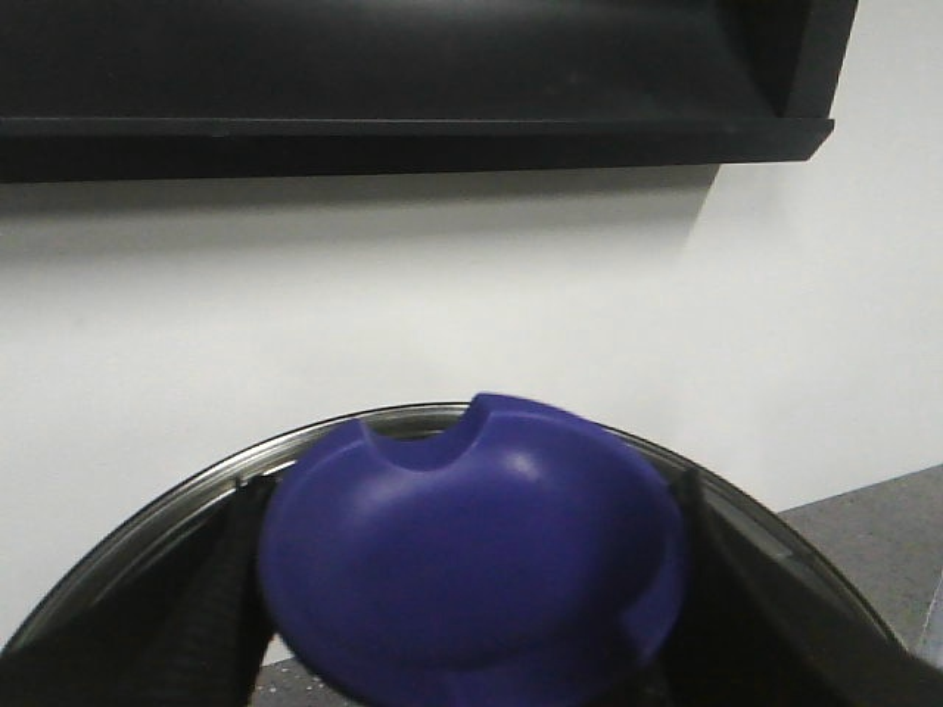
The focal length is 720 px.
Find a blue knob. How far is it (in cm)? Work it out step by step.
Location: (492, 563)
Edge pixels: (260, 550), (684, 550)
Size in pixels = 684 - 260 = 424 px
True size: about 5.1 cm
Distance from the camera = focal length * true size / size in pixels = 720 * 5.1 / 424 = 8.7 cm
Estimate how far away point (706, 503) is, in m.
0.093
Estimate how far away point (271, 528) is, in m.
0.087
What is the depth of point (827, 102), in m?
0.403
